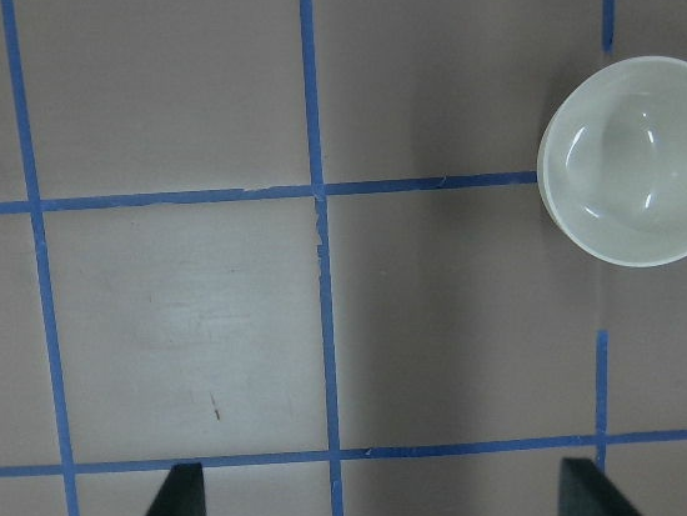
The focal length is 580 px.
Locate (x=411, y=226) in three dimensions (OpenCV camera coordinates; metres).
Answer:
(0.058, -0.026, 0.492)

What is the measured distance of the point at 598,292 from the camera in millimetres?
506

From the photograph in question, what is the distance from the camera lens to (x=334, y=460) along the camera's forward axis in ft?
1.700

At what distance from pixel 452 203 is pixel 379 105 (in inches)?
4.00

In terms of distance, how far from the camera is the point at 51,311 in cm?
49.4

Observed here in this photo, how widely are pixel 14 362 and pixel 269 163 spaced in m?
0.283

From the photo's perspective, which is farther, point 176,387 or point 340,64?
point 176,387

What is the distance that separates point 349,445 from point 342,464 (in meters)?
0.019

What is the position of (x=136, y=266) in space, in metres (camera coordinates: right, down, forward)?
(-0.176, 0.007, 0.490)

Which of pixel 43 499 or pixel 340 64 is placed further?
pixel 43 499

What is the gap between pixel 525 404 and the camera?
51.6 centimetres

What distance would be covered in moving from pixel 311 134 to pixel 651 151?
0.281 metres

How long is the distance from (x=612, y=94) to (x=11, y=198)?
0.495m

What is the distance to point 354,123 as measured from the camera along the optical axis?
0.479 meters

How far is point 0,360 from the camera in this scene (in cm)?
49.8

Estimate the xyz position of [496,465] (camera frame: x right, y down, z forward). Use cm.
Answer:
(13.8, 18.7, 52.3)

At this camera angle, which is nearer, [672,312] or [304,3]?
[304,3]

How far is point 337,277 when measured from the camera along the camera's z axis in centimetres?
49.6

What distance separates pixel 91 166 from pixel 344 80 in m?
0.220

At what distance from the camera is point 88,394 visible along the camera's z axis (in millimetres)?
504

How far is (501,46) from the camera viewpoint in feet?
1.557
